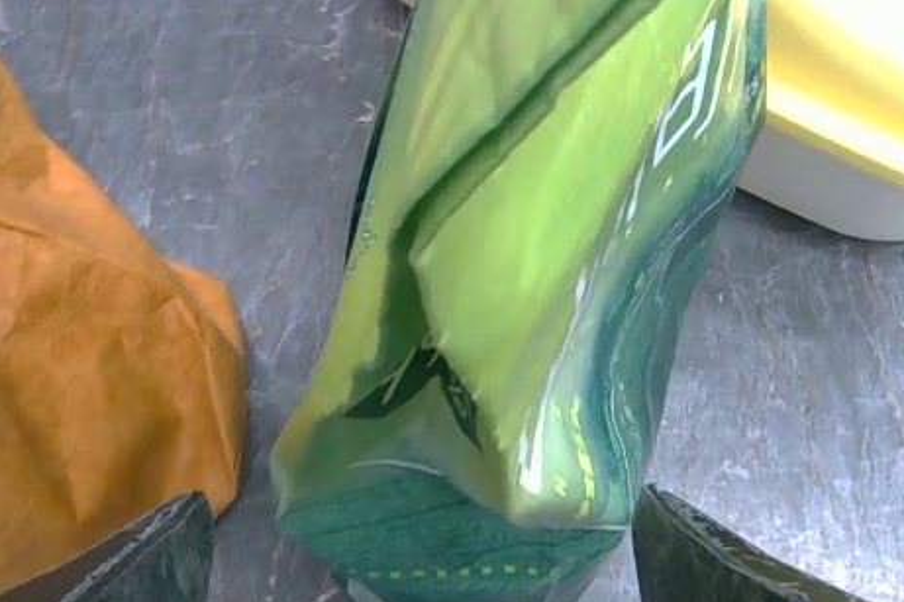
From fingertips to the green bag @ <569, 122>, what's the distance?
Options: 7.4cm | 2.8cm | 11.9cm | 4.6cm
7.4cm
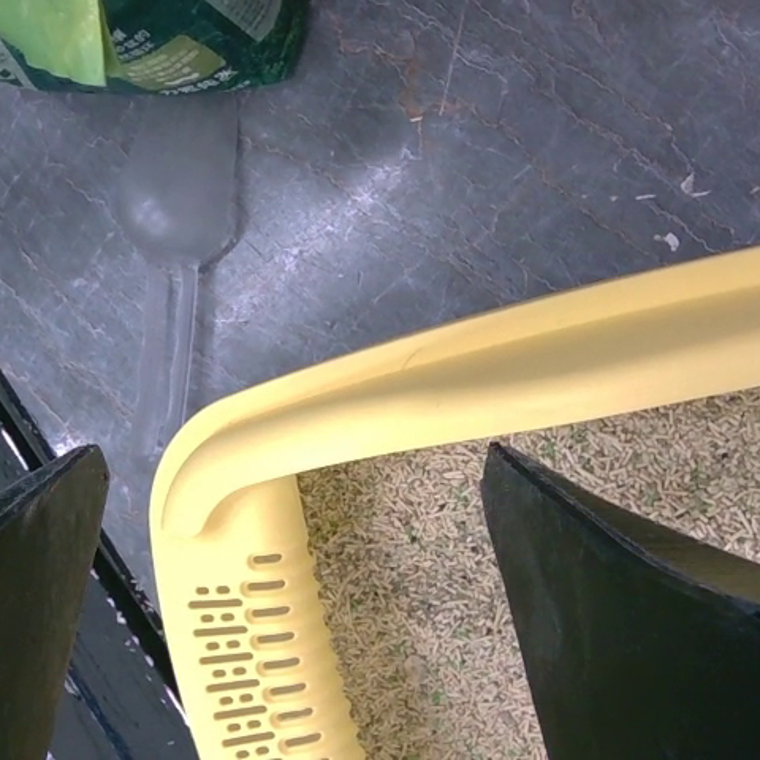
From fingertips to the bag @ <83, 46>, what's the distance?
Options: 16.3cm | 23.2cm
16.3cm
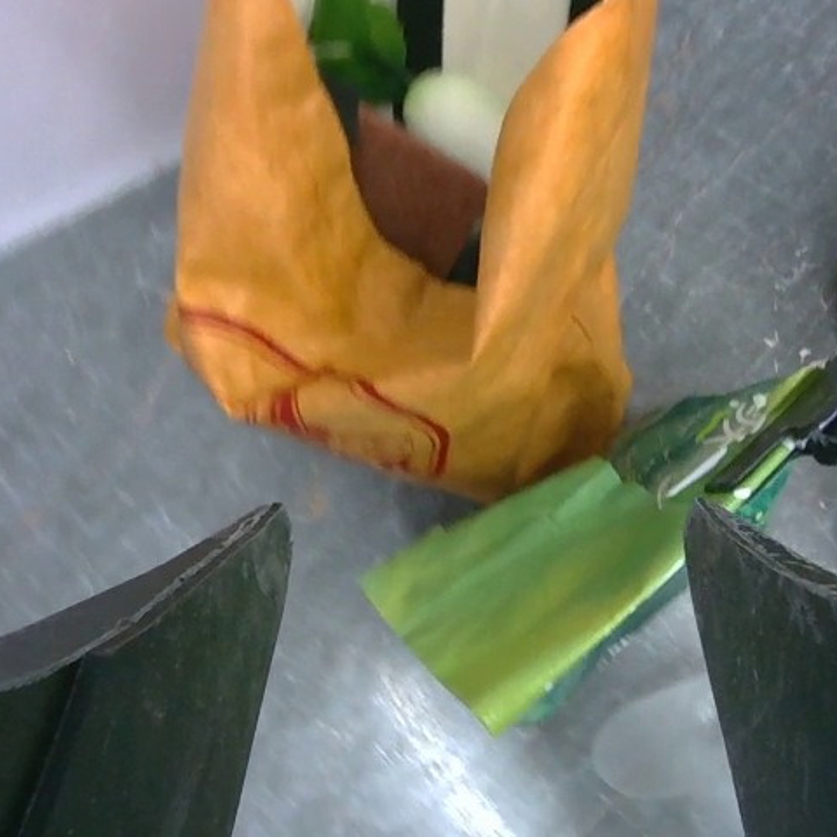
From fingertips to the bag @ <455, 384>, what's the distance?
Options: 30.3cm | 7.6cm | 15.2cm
15.2cm
